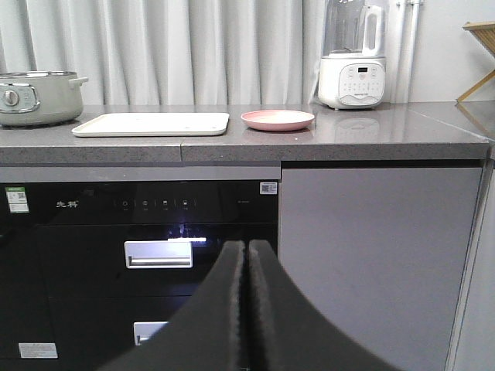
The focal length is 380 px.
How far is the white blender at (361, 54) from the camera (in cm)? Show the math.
Actual span ~ 21.2 cm
Endpoints: (323, 53), (383, 55)
Span in the image = sqrt((383 - 323)**2 + (55 - 53)**2) = 60 px
Depth = focal length * actual span / span in the image = 380 * 21.2 / 60 = 134.3 cm
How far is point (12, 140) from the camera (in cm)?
91.4
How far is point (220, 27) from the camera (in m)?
1.356
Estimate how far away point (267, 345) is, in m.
0.068
